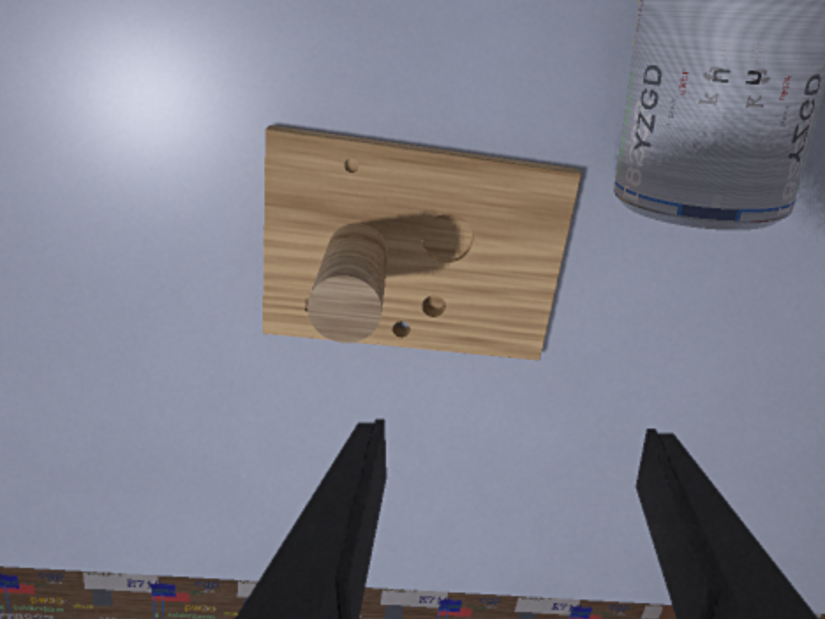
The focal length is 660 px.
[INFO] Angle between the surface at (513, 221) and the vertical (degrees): 90 deg
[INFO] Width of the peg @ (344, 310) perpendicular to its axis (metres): 0.03 m
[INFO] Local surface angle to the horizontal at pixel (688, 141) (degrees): 37 deg
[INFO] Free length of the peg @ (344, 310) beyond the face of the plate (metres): 0.07 m
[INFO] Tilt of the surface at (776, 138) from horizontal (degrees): 13 deg
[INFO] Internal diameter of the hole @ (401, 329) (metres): 0.01 m
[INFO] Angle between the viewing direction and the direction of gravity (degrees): 24 deg
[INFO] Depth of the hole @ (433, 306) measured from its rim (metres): 0.01 m
